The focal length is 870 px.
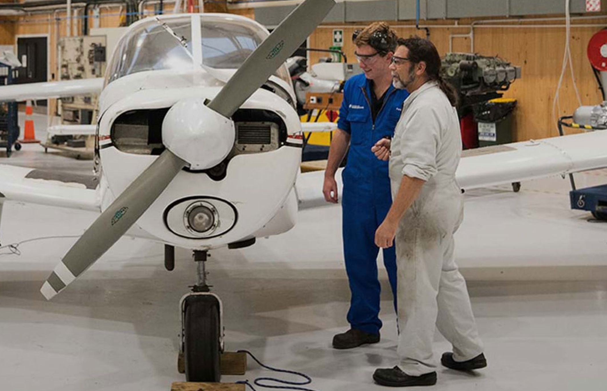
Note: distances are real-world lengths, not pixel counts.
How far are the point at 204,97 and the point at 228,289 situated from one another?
244 cm

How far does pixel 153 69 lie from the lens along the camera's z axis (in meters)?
4.84

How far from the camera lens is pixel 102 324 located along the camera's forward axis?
517 cm

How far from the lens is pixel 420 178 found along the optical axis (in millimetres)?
3846

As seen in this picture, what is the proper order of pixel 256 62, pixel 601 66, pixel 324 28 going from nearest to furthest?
1. pixel 256 62
2. pixel 601 66
3. pixel 324 28

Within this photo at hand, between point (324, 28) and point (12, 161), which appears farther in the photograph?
point (324, 28)

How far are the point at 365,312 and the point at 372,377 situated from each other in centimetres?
61

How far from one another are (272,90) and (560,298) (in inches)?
96.8

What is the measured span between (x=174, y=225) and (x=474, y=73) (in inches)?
287

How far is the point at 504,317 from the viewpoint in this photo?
5.28 meters

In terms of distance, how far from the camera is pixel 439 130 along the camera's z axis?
13.0 ft

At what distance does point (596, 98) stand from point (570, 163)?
723cm

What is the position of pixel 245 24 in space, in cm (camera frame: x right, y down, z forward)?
(-36, -107, 543)

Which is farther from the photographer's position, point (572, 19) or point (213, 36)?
point (572, 19)

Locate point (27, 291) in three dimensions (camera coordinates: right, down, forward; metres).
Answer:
(-1.86, 0.65, 5.93)

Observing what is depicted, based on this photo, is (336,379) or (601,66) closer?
(336,379)

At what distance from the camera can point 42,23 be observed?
2537 cm

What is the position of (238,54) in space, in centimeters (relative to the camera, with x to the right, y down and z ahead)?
(-38, -82, 506)

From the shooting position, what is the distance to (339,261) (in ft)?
22.6

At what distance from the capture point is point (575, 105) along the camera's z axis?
41.4 ft

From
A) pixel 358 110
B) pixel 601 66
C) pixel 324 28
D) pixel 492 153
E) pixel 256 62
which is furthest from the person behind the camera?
pixel 324 28

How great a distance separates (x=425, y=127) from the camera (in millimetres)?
3907

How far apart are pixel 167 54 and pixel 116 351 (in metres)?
1.66
